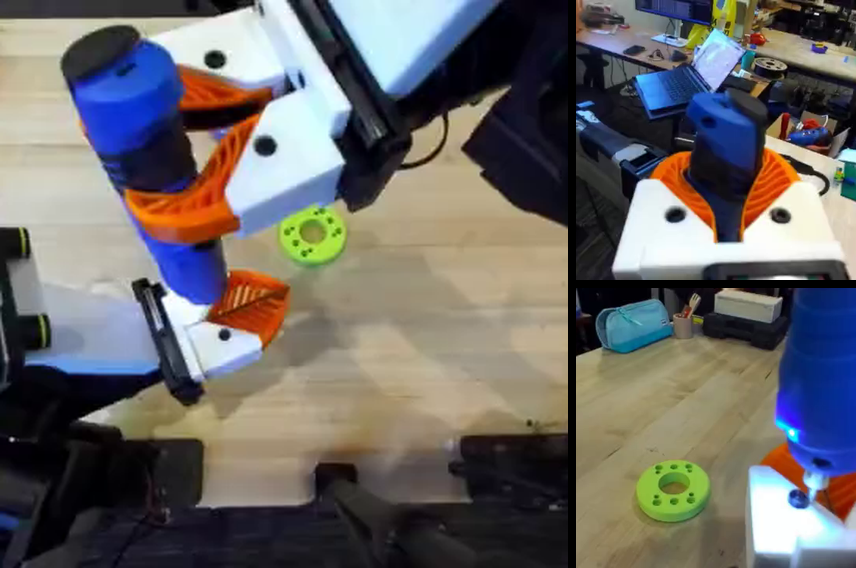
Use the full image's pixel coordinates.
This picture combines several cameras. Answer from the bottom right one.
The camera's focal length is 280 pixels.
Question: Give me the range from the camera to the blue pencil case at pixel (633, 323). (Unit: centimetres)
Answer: 70.5 cm.

